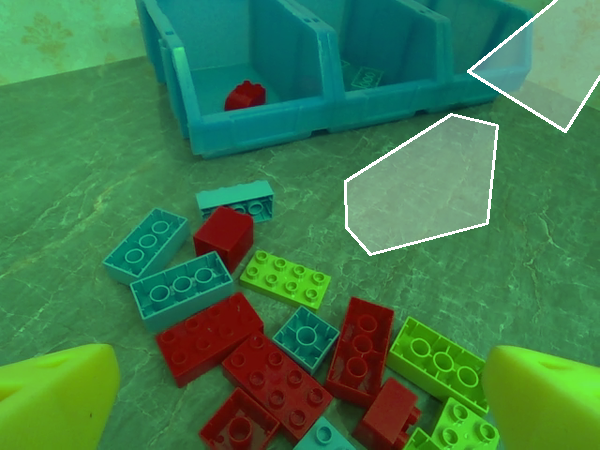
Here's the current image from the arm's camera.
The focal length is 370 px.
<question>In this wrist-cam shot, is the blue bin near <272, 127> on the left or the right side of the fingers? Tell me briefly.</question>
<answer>Left!</answer>
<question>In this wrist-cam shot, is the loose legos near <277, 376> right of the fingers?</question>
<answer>no</answer>
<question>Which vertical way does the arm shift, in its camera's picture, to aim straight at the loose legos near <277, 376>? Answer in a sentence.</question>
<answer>Nudge it down.</answer>
